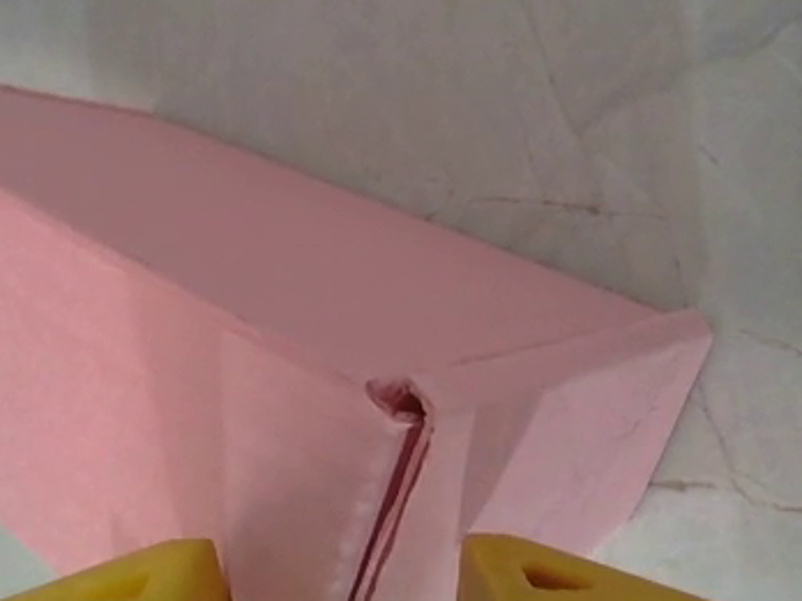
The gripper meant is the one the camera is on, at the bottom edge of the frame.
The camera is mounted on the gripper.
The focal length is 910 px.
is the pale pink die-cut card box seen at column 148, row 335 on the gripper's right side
No
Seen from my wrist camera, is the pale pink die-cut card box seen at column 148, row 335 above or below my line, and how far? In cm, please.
up: 2.0
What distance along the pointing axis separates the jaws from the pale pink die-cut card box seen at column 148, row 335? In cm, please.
1.7
